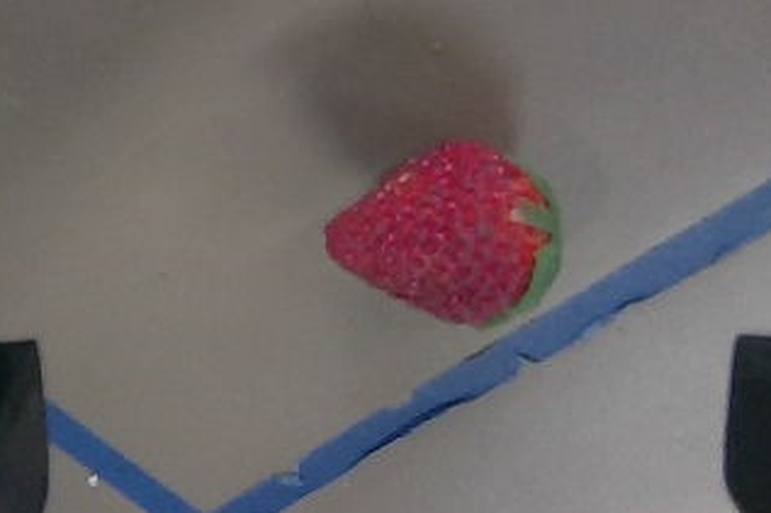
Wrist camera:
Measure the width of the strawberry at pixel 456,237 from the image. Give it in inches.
roughly 1.2 in
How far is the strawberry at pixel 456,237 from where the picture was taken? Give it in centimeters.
roughly 18.0 cm
